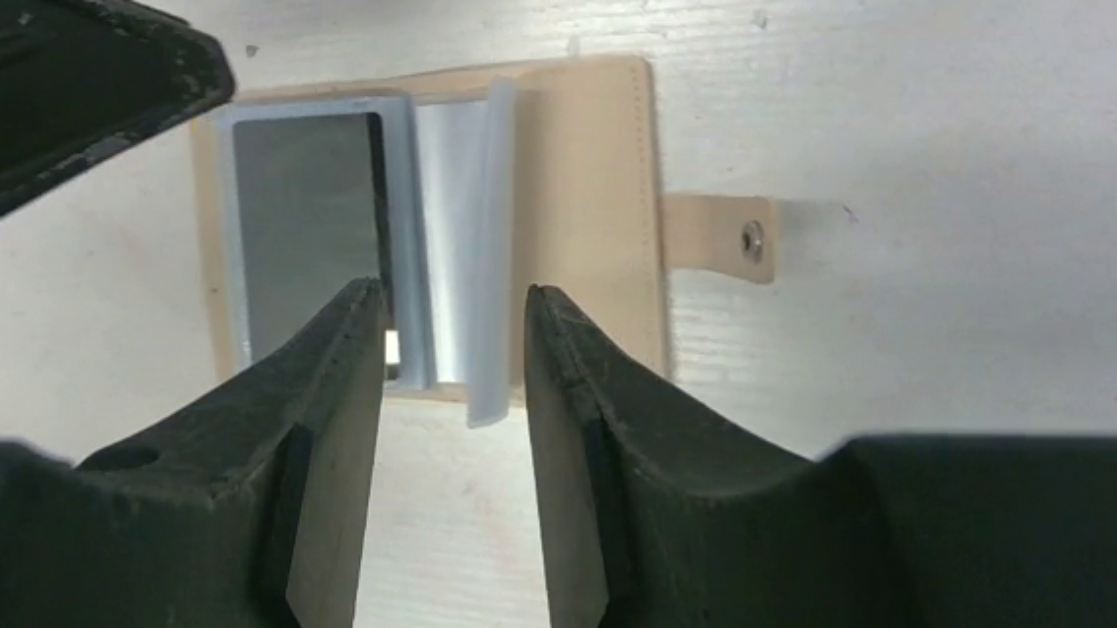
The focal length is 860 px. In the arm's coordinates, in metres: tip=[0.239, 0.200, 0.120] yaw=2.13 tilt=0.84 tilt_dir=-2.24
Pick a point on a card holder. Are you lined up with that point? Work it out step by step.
Card holder: pixel (595, 213)
Where the gripper would land if it went straight down: (592, 218)
Gap right in the picture ≈ 0.001 m
Gap up in the picture ≈ 0.002 m
Picture right, in the arm's axes = (cos(yaw), sin(yaw)) = (cos(2.13), sin(2.13)) = (-0.531, 0.848)
Picture up, in the arm's axes = (-sin(yaw), cos(yaw)) = (-0.848, -0.531)
Move = gap right × picture right + gap up × picture up = 0.001 × (-0.531, 0.848) + 0.002 × (-0.848, -0.531) = (-0.002, 0.000) m
Goal = tip + move = (0.239, 0.200) + (-0.002, 0.000) = (0.237, 0.200) m
Distance to move = √((-0.002)² + 0.000²) = 0.002 m
Lined up (within 0.02 m)? 0.002 < 0.02, so yes
